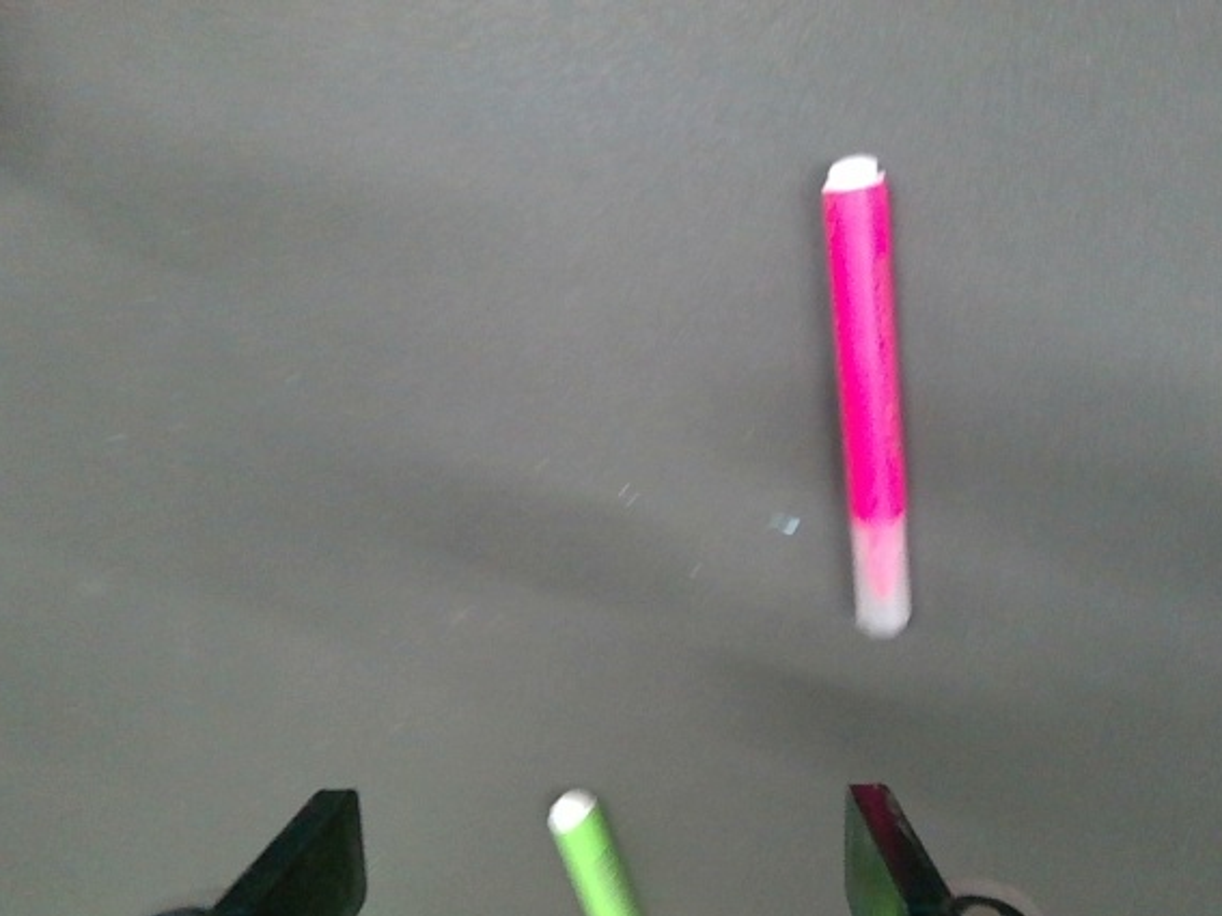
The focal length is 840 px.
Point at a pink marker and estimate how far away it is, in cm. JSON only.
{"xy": [856, 192], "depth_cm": 21.2}
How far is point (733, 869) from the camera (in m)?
0.32
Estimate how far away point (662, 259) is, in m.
0.24
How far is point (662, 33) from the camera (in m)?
0.21
